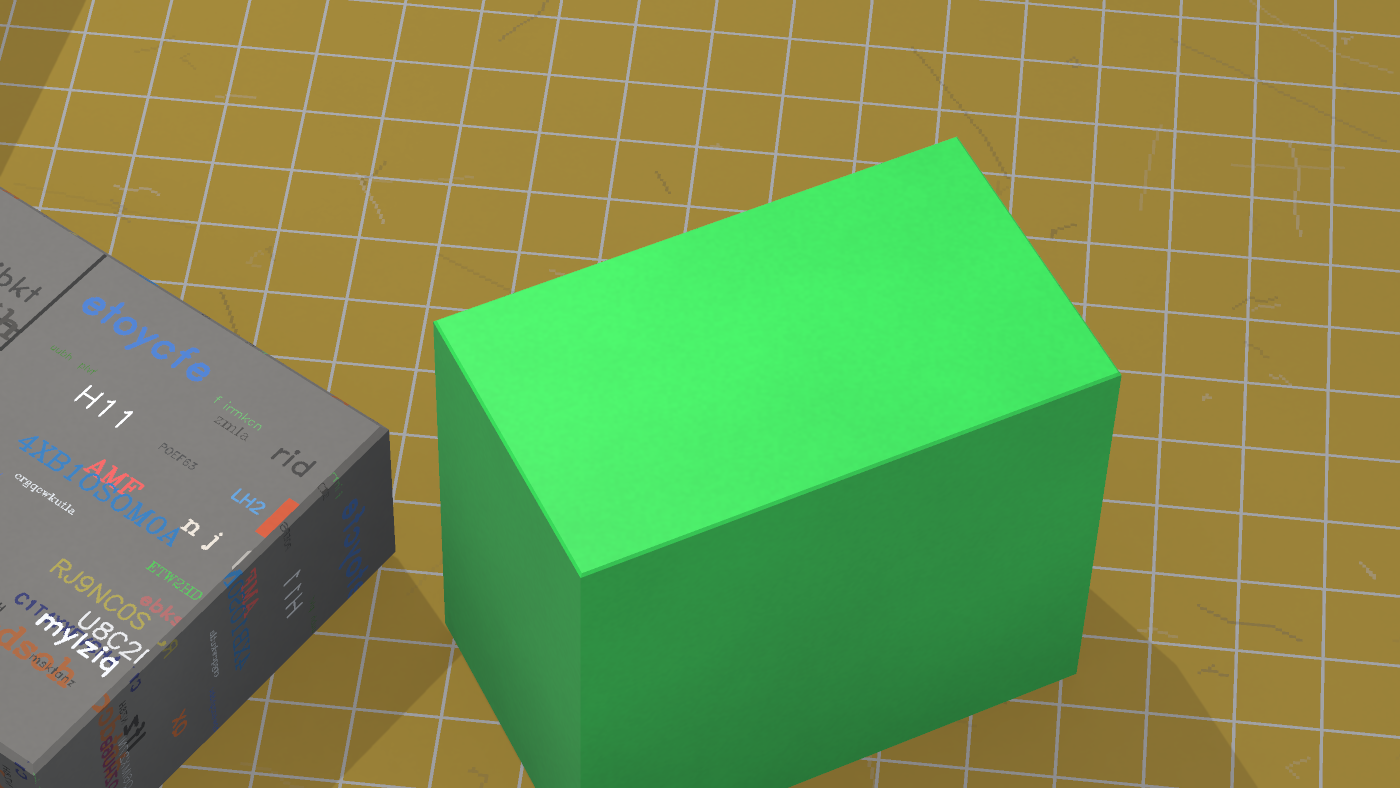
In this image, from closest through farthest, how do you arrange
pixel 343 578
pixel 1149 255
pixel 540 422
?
pixel 540 422
pixel 343 578
pixel 1149 255

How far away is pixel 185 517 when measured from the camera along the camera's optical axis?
54.9 cm

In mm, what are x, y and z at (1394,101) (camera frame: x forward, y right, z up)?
(633, 98, 41)

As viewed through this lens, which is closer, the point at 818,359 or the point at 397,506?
the point at 818,359

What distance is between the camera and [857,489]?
51.5cm

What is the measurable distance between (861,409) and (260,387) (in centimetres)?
8.6

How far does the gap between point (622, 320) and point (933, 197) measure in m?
0.042

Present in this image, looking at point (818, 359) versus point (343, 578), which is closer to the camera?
point (818, 359)

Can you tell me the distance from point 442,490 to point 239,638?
0.031 meters

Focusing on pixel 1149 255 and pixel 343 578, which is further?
pixel 1149 255

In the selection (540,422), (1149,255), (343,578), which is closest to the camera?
(540,422)

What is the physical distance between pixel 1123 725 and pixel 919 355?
6.9 centimetres

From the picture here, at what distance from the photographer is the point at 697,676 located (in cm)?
52.9

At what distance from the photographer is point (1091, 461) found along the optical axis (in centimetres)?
53.3

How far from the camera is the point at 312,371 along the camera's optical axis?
59.8cm

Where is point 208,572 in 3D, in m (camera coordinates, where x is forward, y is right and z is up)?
(0.543, -0.060, -0.022)

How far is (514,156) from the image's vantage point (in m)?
0.623

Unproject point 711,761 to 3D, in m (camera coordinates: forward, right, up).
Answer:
(0.545, 0.001, -0.045)

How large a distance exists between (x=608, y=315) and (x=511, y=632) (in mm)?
43

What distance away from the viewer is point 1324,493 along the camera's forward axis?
0.589 metres

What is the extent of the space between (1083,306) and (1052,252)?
0.010 metres

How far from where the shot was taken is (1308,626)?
0.575 m

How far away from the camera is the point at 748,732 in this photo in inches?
21.40
